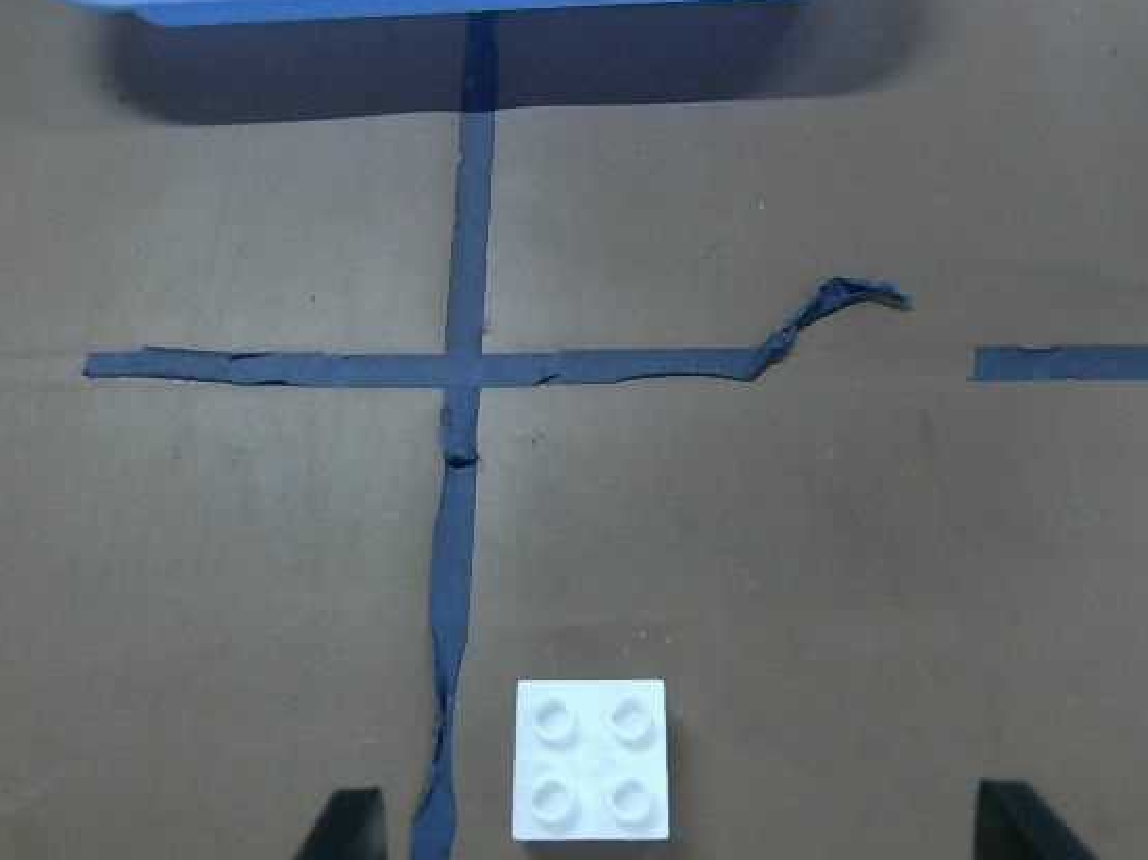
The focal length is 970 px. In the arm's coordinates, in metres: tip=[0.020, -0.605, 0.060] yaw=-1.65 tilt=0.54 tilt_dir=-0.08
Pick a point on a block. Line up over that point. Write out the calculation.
Block: pixel (591, 739)
Spot straight below the gripper: (664, 826)
Offset right in the image ≈ -0.014 m
Offset up in the image ≈ 0.018 m
Image right, in the arm's axes = (cos(yaw), sin(yaw)) = (cos(-1.65), sin(-1.65)) = (-0.079, -0.997)
Image up, in the arm's axes = (-sin(yaw), cos(yaw)) = (0.997, -0.079)
Move = offset right × image right + offset up × image up = -0.014 × (-0.079, -0.997) + 0.018 × (0.997, -0.079) = (0.019, 0.013) m
Goal = tip + move = (0.020, -0.605) + (0.019, 0.013) = (0.039, -0.592) m
Length of the move = √(0.019² + 0.013²) = 0.023 m
Lined up before the move (within 0.02 m)? 0.023 ≥ 0.02, so no
